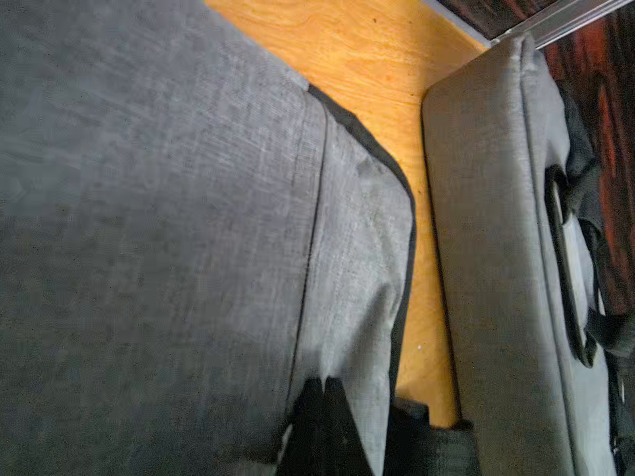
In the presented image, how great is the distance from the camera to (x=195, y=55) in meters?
0.080

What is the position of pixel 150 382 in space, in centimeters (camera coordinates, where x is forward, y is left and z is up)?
(7.0, 4.5, -3.6)

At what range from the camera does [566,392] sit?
158 mm

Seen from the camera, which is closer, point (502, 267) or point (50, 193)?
point (50, 193)

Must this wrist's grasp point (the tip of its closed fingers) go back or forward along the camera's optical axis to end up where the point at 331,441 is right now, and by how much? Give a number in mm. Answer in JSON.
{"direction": "back", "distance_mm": 28}

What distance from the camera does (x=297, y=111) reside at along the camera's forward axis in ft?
0.336

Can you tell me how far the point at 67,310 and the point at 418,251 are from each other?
0.178 meters

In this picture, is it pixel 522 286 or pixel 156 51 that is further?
pixel 522 286

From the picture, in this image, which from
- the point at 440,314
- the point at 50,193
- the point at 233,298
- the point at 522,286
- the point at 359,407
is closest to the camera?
the point at 50,193

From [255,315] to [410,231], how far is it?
0.100 metres

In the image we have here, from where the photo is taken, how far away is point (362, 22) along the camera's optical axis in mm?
173

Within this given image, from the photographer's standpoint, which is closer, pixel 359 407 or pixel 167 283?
pixel 167 283

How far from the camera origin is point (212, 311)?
0.260 ft

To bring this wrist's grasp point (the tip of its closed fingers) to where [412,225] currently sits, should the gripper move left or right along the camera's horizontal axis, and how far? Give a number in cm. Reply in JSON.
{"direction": "right", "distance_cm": 5.6}

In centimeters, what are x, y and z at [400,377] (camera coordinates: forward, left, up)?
(15.8, -4.9, -7.7)

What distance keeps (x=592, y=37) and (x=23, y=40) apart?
0.682 meters

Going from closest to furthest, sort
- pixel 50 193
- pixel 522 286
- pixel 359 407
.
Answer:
1. pixel 50 193
2. pixel 359 407
3. pixel 522 286

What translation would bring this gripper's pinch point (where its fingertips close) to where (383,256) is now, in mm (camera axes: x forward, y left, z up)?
(38, -35, 41)

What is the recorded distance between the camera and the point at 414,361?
169mm

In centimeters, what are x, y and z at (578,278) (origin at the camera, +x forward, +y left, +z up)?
(17.2, -16.5, -2.4)

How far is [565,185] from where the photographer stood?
17.4cm

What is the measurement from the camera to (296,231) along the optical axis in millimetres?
96

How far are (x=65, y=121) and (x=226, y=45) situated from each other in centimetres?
5.2

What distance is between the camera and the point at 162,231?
7.1cm

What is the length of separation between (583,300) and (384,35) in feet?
0.704

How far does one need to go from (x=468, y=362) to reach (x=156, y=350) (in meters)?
0.195

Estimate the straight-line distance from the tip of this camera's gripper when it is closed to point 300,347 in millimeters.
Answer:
14
